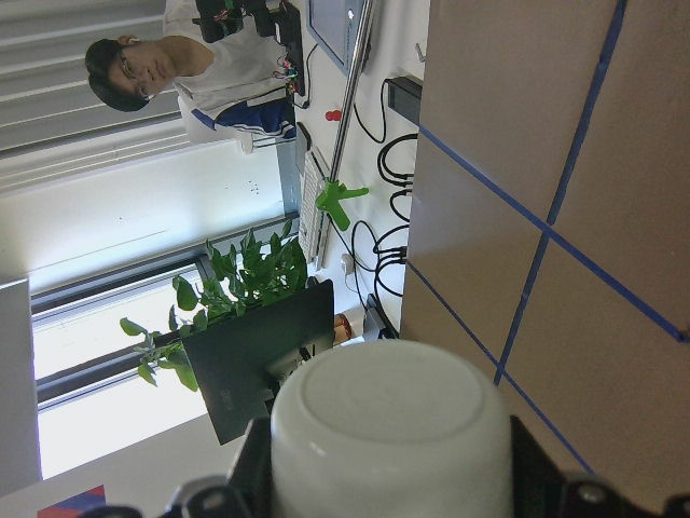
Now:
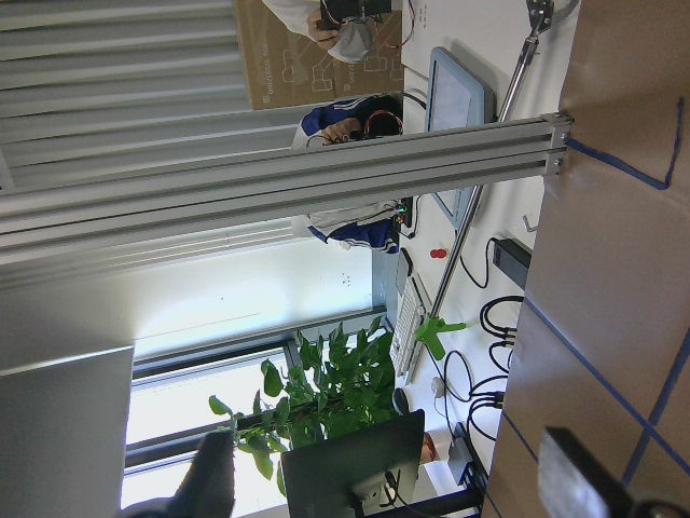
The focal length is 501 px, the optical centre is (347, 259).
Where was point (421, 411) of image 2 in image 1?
[328, 281]
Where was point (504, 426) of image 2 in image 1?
[409, 278]
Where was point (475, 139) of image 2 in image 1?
out of view
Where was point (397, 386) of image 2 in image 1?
[309, 275]
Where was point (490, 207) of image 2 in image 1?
[381, 46]
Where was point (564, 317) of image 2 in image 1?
[460, 136]
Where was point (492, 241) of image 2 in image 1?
[385, 83]
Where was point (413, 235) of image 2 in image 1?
[307, 105]
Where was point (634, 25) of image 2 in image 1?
out of view
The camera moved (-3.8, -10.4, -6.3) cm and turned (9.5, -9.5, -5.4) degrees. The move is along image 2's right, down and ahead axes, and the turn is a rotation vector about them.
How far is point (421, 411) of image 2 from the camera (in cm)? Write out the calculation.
Same point in image 1: (328, 281)
Lens distortion: small
Corrected for the turn = (328, 281) rotated by (-9.5, 9.5, 5.4) degrees = (406, 368)
Parallax in y = 368 - 411 = -43 px
Pixels from centre = 368 - 259 = 109 px
Depth = (focal length * move down - pixels from centre * move ahead) / parallax = (501 * (-10.4) - 109 * (-6.3)) / (-43) = (-5210.4 - (-686.7)) / (-43) = -4523.7 / (-43) = 105.2 cm
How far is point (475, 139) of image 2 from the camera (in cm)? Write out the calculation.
Same point in image 1: out of view, so can't triangulate
Depth: about 52.9 cm
